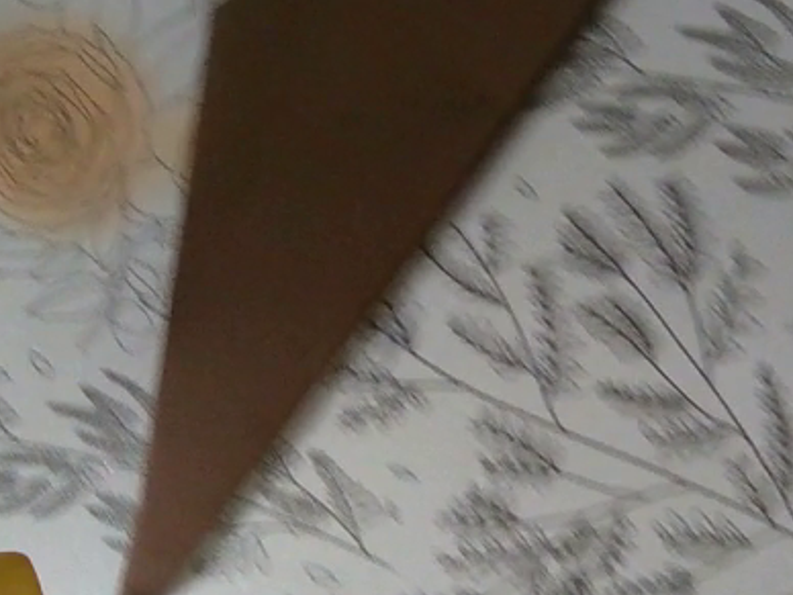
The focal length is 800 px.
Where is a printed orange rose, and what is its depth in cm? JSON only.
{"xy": [50, 103], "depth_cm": 15.5}
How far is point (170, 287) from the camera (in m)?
0.156
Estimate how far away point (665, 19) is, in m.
0.148
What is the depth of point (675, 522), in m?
0.156
